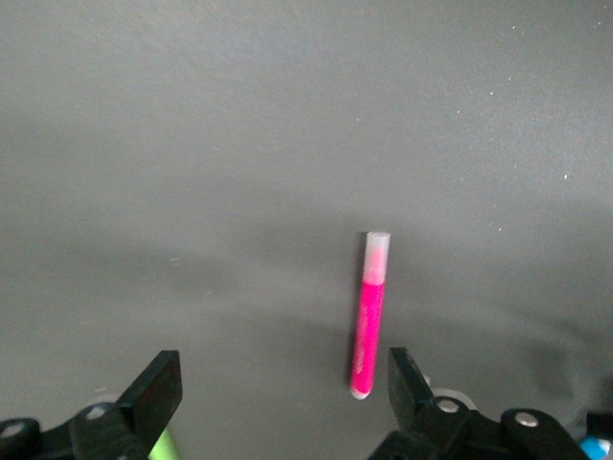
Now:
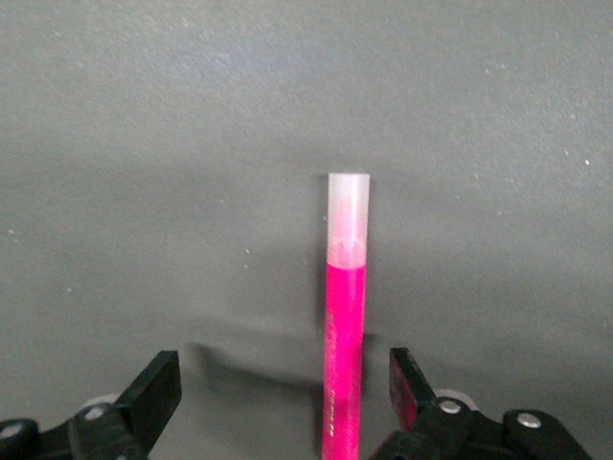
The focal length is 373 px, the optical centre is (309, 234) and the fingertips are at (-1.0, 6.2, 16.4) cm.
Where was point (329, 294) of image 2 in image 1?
[363, 296]
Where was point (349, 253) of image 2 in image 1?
[377, 276]
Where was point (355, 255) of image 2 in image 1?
[381, 277]
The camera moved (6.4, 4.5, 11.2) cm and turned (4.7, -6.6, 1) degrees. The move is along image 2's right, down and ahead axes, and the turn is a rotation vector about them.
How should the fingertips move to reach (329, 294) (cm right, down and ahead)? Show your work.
Match in image 1: (363, 296)
Lens distortion: small
Corrected for the turn = (363, 296) rotated by (-4.7, 6.6, -1) degrees = (411, 329)
Shift in x = 411 - 329 = 82 px
Pixels from centre = 411 - 309 = 102 px
Depth = (focal length * move right - pixels from centre * move ahead) / shift = (373 * 6.4 - 102 * 11.2) / 82 = (2387.2 - 1142.4) / 82 = 1244.8 / 82 = 15.2 cm
Right of the camera = (x - centre x) * depth / focal length = (329 - 309) * 15.2 / 373 = 0.8 cm
Down from the camera = (y - centre y) * depth / focal length = (294 - 234) * 15.2 / 373 = 2.4 cm
Offset = (right, down, depth) - fingertips = (0.8, 2.4, 15.2) - (-1.0, 6.2, 16.4) = (1.8, -3.8, -1.2) cm
Between the fingers? no
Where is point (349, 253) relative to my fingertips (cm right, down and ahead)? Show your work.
Match in image 1: (377, 276)
Lens distortion: small
Corrected for the turn = (377, 276) rotated by (-4.7, 6.6, -1) degrees = (425, 307)
Shift in x = 425 - 349 = 76 px
Pixels from centre = 425 - 309 = 116 px
Depth = (focal length * move right - pixels from centre * move ahead) / shift = (373 * 6.4 - 116 * 11.2) / 76 = (2387.2 - 1299.2) / 76 = 1088 / 76 = 14.3 cm
Right of the camera = (x - centre x) * depth / focal length = (349 - 309) * 14.3 / 373 = 1.5 cm
Down from the camera = (y - centre y) * depth / focal length = (253 - 234) * 14.3 / 373 = 0.7 cm
Offset = (right, down, depth) - fingertips = (1.5, 0.7, 14.3) - (-1.0, 6.2, 16.4) = (2.5, -5.5, -2.1) cm
Between the fingers? no
